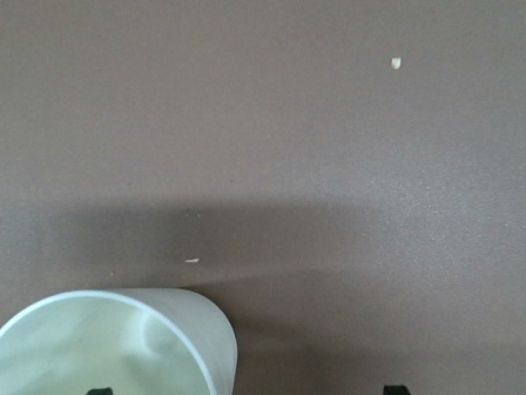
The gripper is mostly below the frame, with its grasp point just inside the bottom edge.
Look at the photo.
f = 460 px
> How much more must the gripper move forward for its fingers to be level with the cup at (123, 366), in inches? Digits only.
1.8
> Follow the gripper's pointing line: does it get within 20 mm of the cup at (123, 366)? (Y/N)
N
